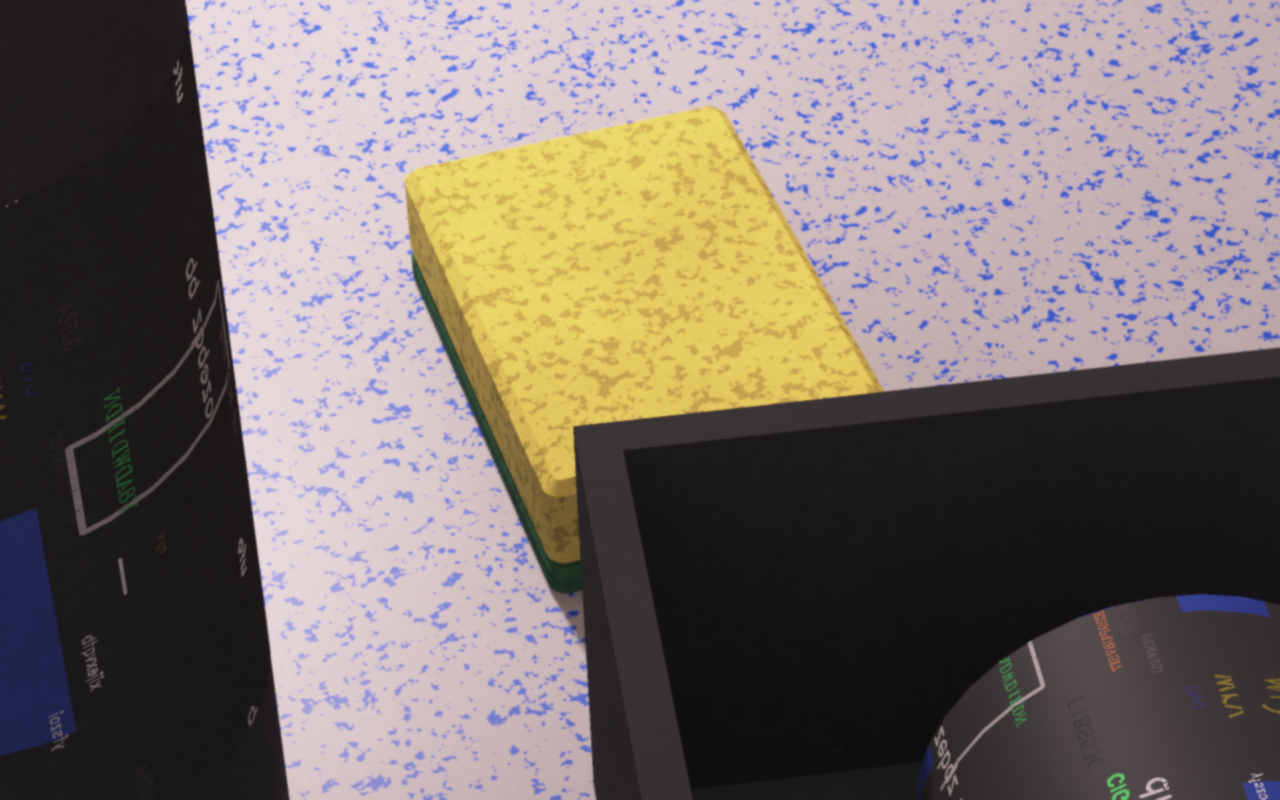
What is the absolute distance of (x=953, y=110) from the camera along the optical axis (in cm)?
74.5

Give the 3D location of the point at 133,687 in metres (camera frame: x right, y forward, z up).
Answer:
(-0.070, 0.534, -0.040)

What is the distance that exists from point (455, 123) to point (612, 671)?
234 millimetres

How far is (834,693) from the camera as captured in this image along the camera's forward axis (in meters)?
0.595

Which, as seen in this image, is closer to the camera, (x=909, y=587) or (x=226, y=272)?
(x=909, y=587)

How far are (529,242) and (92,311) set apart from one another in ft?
0.629

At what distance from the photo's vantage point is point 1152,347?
0.688 m

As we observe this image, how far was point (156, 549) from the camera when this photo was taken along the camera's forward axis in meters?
0.524

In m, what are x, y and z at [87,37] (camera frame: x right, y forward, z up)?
(-0.068, 0.471, 0.044)

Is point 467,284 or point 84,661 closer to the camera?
point 84,661

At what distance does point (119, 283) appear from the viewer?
0.495 metres

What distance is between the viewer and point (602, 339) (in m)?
0.656

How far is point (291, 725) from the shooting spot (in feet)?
2.043

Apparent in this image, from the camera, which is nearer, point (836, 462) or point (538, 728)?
point (836, 462)

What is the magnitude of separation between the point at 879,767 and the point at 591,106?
189 mm

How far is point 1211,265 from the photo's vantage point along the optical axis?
2.315 ft

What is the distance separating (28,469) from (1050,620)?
171mm
